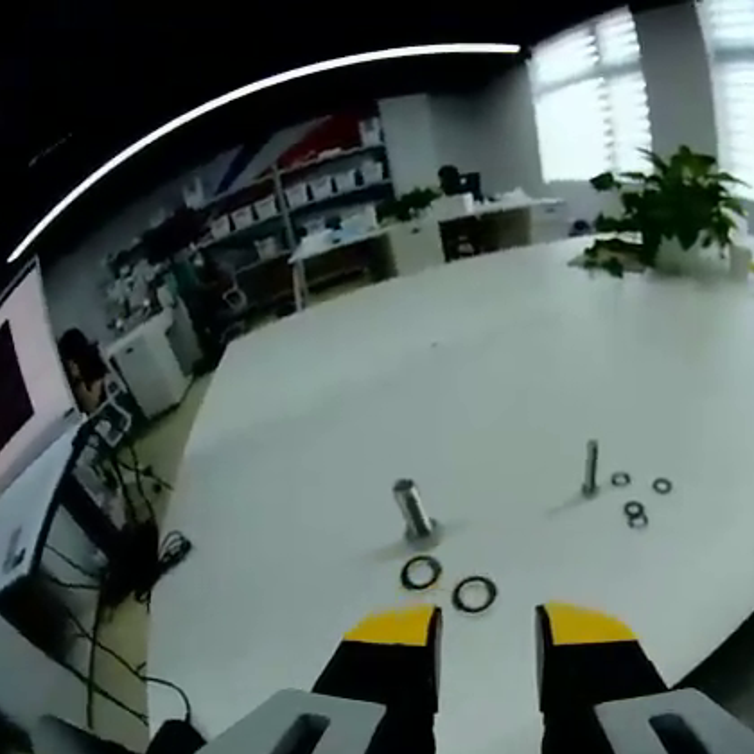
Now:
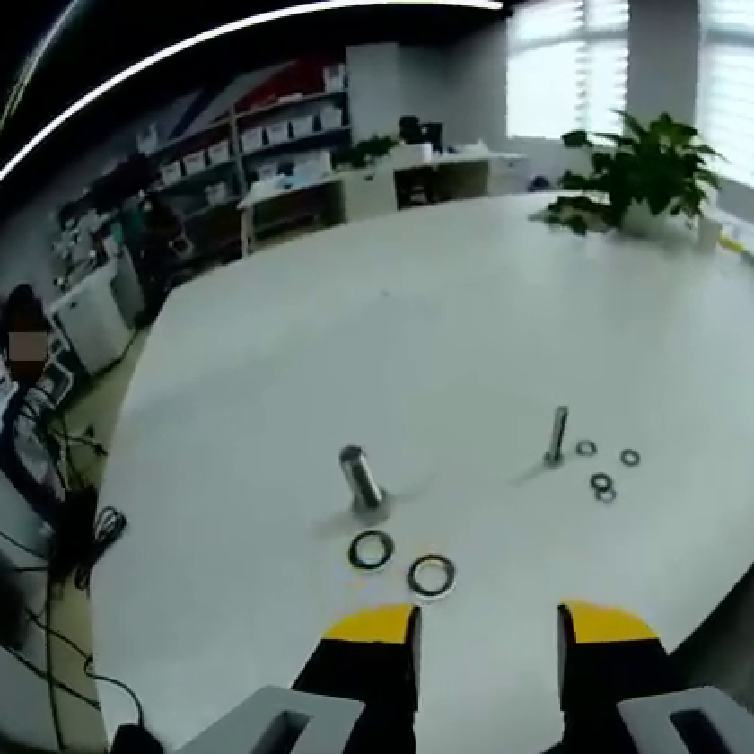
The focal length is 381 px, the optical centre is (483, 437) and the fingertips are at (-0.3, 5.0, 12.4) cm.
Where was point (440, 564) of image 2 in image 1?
[482, 585]
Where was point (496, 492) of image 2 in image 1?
[536, 521]
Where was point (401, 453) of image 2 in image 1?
[451, 486]
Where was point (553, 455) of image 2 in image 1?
[589, 486]
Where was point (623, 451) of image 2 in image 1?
[655, 480]
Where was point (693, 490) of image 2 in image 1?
[724, 514]
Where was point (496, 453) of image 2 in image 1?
[536, 486]
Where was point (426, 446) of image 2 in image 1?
[473, 481]
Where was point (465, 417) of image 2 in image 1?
[509, 455]
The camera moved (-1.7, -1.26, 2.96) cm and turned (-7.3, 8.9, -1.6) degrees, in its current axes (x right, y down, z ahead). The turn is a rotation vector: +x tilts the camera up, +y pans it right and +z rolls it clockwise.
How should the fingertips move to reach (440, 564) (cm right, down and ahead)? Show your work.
In image 1: (482, 585)
Lens distortion: too large to triangulate
Depth: about 26.3 cm
Right of the camera: about -3.1 cm
Down from the camera: about 9.2 cm
From the fingertips = (right, down, depth) - fingertips = (-3.1, 9.2, 26.3) - (-0.3, 5.0, 12.4) = (-2.8, 4.2, 13.9) cm
Between the fingers? no
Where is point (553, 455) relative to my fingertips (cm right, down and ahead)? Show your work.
In image 1: (589, 486)
Lens distortion: too large to triangulate
Depth: about 32.0 cm
Right of the camera = (x - centre x) * depth / focal length = (553 - 483) * 32.0 / 381 = 5.9 cm
Down from the camera = (y - centre y) * depth / focal length = (455 - 437) * 32.0 / 381 = 1.5 cm
From the fingertips = (right, down, depth) - fingertips = (5.9, 1.5, 32.0) - (-0.3, 5.0, 12.4) = (6.2, -3.5, 19.6) cm
Between the fingers? no
